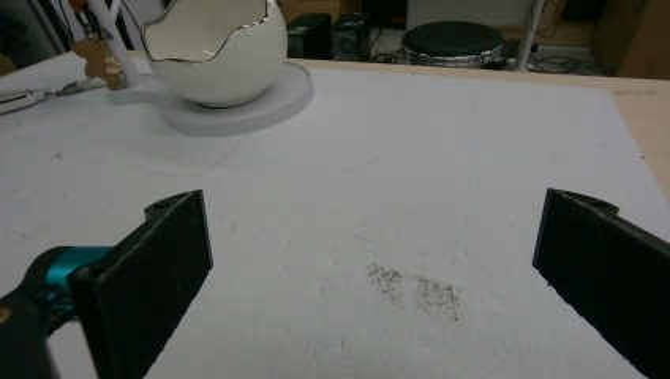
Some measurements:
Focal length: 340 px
Let me check the distance from the spot at [258, 135] to the spot at [517, 179]. [centimeters] Use a full sentence.
Answer: The distance of the spot at [258, 135] from the spot at [517, 179] is about 22.3 cm.
What is the Euclidean distance between the spot at [495, 318] and the spot at [609, 160], in centimeters? Use a full sentence.
Answer: The direct distance between the spot at [495, 318] and the spot at [609, 160] works out to 17.7 cm.
how far apart the spot at [474, 131] and the spot at [522, 212]
[centimeters] Use a full sentence.
Answer: Going straight from the spot at [474, 131] to the spot at [522, 212] covers 10.1 cm.
